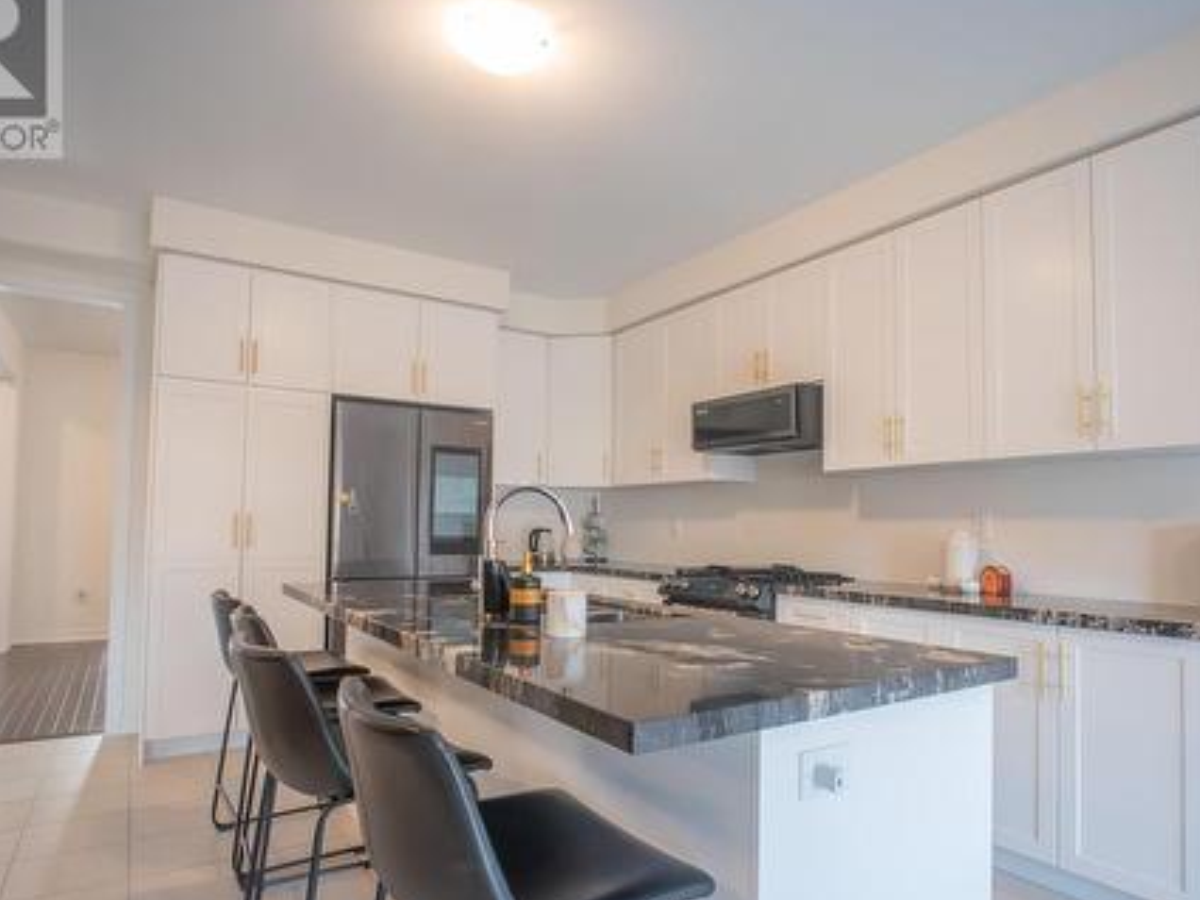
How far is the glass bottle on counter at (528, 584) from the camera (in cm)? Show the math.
Opposite edges: (527, 552), (525, 625)
Physical size ~ 17.9 cm
Size in the image = sqrt((527 - 525)**2 + (625 - 552)**2) = 73 px
Focal length ~ 730 px
Depth = focal length * physical size / size in the image = 730 * 17.9 / 73 = 179.0 cm
